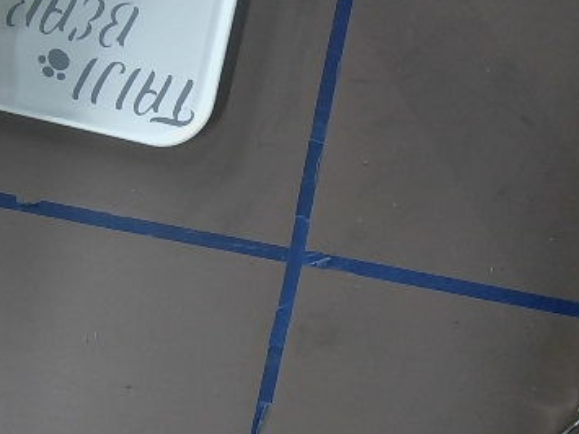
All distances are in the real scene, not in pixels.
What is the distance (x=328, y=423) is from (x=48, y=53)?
0.309m

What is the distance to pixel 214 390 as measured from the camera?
1.655 feet

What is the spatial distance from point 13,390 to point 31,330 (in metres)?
0.044

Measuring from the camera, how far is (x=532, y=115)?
50.6 centimetres

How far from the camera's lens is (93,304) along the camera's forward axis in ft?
1.634

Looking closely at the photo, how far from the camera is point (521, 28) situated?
504 mm

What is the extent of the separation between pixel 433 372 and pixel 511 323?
0.061m

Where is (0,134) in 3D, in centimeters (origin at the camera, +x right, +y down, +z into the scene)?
(-19.1, -5.5, 49.2)

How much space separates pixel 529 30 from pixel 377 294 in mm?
195

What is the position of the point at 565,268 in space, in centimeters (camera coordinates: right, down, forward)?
(18.1, 3.4, 51.1)

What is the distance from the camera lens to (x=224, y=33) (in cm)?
48.8

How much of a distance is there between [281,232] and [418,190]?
3.70 inches

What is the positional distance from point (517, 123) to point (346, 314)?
0.166 m

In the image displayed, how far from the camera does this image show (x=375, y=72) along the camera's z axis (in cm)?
50.1

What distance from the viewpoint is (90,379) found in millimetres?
500

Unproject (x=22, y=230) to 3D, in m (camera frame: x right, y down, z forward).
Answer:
(-0.179, 0.009, 0.494)

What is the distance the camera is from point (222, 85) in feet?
1.631

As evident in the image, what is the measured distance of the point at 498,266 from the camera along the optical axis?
509mm
